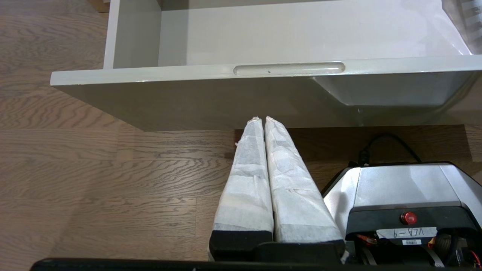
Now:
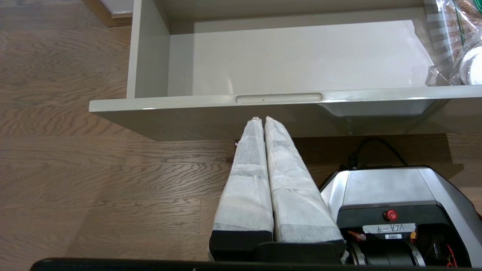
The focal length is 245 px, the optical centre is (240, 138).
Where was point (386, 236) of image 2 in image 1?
[403, 242]
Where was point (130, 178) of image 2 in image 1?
[121, 174]
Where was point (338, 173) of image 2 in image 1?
[348, 170]
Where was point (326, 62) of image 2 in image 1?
[339, 42]
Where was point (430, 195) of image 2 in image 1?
[453, 195]
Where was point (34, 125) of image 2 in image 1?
[18, 116]
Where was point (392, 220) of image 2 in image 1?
[410, 223]
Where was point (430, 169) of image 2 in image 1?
[452, 166]
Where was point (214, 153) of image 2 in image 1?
[211, 148]
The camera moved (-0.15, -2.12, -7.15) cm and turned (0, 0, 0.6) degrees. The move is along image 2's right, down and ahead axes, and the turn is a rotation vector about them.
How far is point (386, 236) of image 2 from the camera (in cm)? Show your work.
Match in image 1: (403, 242)
Lens distortion: small
Without the rotation = (403, 242) rotated by (0, 0, -0.6) degrees = (404, 240)
Disparity in x = 404 - 386 = 18 px
Pixels from centre = 404 - 240 = 164 px
Depth = (focal length · move right - pixels from centre · move ahead) / disparity = (245 · (-0.15) - 164 · (-7.15)) / 18 = (-36.75 - (-1172.6)) / 18 = 1135.85 / 18 = 63.1 cm
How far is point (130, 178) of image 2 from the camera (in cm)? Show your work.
Match in image 1: (121, 174)
Lens distortion: small
Without the rotation = (121, 174) rotated by (0, 0, -0.6) degrees = (121, 175)
Disparity in x = 121 - 130 = -9 px, too small to triangulate
Depth ≈ 92.8 cm
